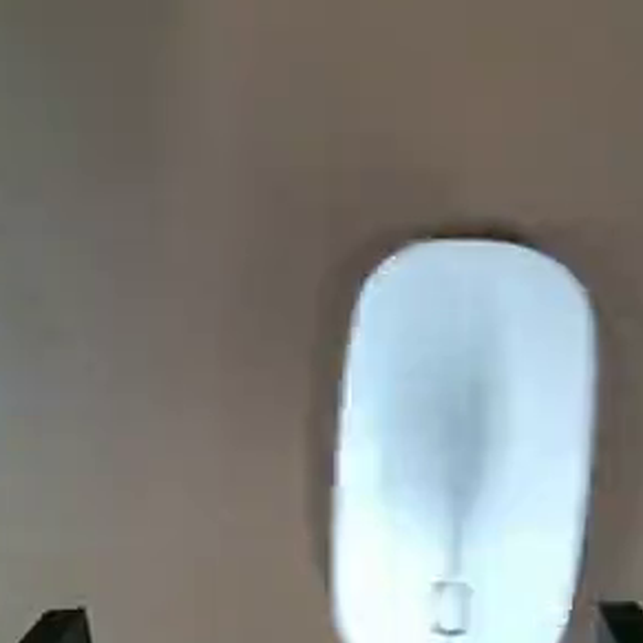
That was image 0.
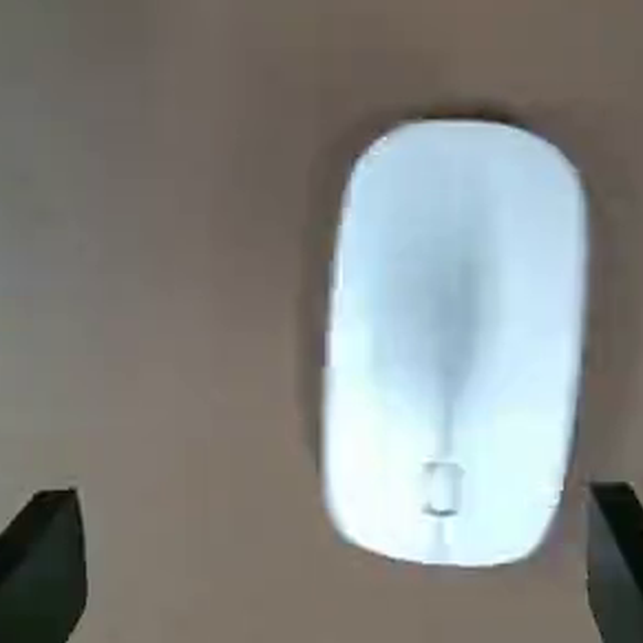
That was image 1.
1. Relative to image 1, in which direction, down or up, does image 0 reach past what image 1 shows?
up
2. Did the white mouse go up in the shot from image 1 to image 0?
no
